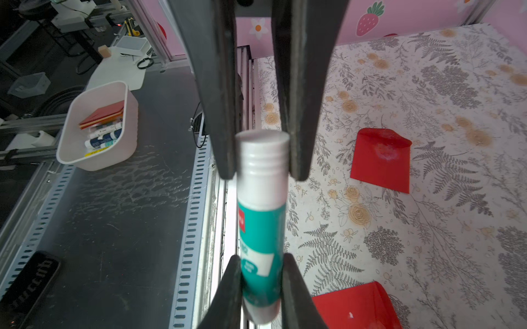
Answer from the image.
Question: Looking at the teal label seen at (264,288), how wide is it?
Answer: 1.7 centimetres

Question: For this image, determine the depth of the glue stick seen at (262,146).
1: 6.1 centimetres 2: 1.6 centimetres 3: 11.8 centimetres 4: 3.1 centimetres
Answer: 1

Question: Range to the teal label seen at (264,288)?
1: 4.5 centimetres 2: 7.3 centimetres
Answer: 2

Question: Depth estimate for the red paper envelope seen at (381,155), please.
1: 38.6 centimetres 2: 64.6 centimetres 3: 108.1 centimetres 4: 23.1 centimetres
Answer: 1

